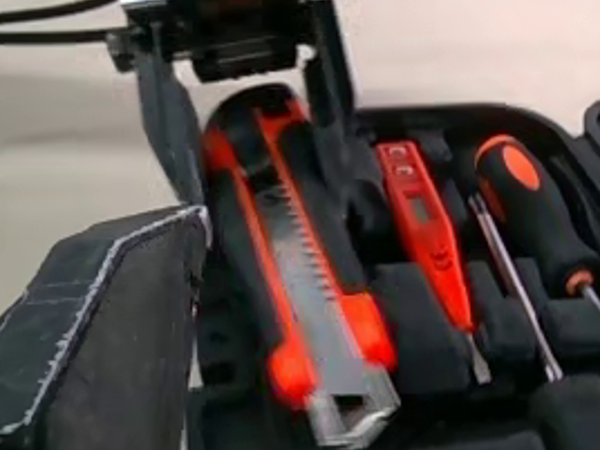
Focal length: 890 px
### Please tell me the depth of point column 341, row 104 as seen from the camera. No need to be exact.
11 inches

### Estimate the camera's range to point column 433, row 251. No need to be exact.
11 inches

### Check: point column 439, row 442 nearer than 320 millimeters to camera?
Yes

